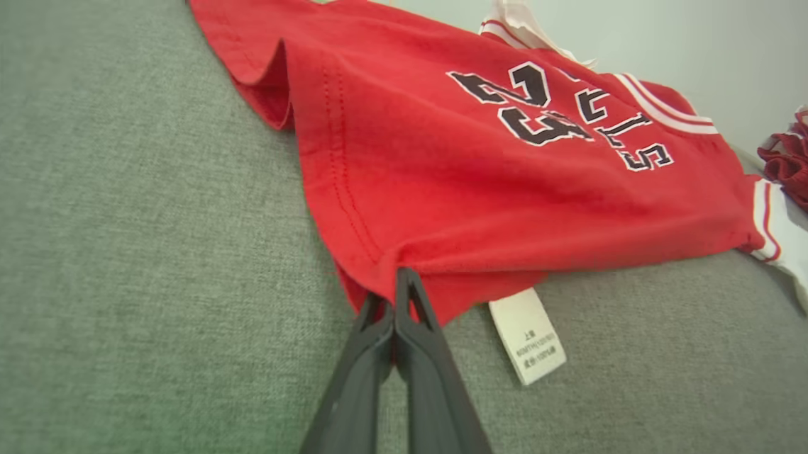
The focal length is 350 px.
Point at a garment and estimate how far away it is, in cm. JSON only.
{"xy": [507, 167], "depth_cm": 16.5}
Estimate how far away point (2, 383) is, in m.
0.081
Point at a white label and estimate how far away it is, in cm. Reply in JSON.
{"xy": [526, 331], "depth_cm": 13.1}
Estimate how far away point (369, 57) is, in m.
0.222
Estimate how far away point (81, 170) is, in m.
0.116
